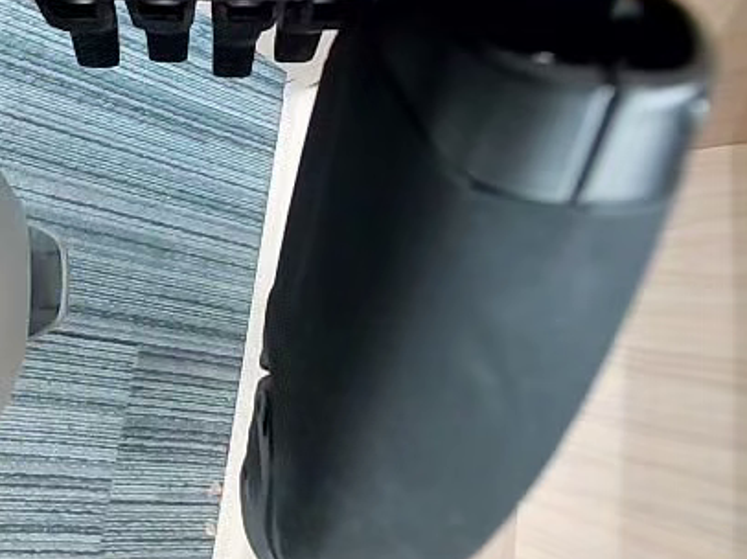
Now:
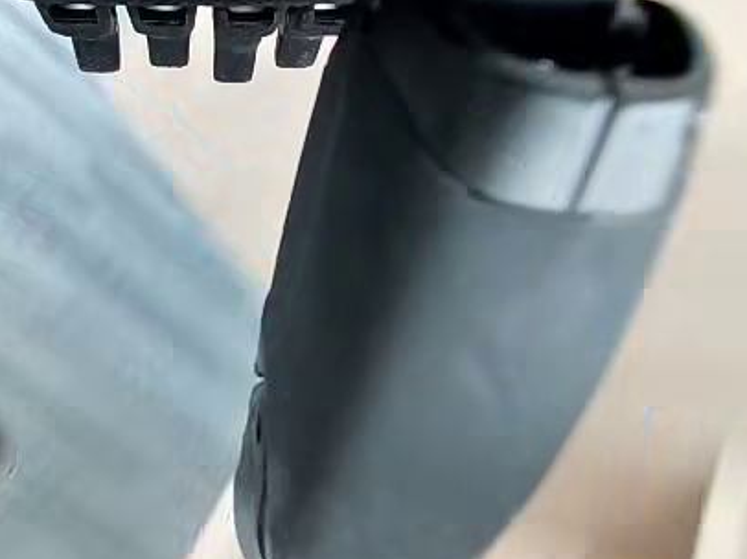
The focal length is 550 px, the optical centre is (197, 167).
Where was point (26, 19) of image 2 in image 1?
out of view
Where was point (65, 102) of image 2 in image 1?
out of view
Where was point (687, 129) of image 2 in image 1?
on the gripper
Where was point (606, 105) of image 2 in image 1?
on the gripper
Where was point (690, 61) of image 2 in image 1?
on the gripper
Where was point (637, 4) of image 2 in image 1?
on the gripper
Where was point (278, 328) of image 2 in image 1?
on the gripper
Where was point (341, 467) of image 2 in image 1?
on the gripper
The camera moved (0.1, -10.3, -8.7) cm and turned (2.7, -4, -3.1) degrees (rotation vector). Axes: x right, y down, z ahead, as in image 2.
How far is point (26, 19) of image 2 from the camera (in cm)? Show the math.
Match in image 1: out of view, so can't triangulate
Estimated depth ≈ 62.4 cm
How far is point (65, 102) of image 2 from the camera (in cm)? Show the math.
Match in image 1: out of view, so can't triangulate
Estimated depth ≈ 62.9 cm
